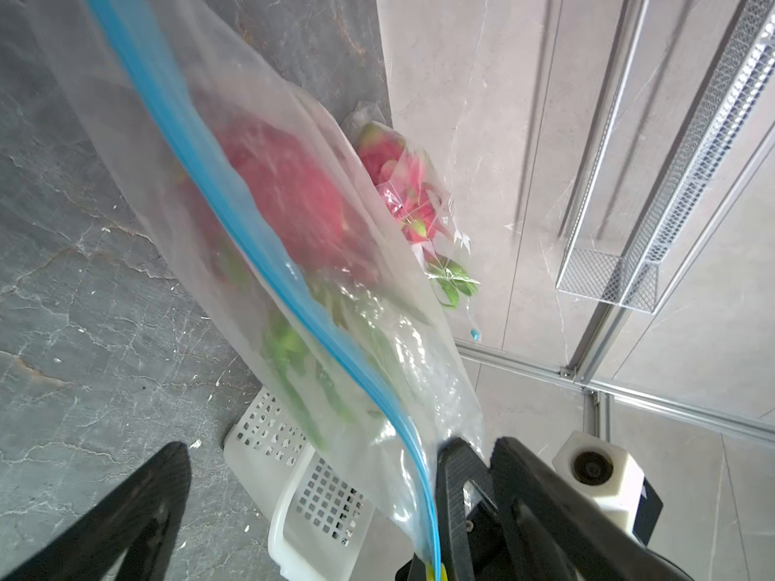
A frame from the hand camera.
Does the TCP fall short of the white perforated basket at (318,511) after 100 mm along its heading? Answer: Yes
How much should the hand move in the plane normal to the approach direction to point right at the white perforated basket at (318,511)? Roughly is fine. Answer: Left 3 cm, then down 39 cm
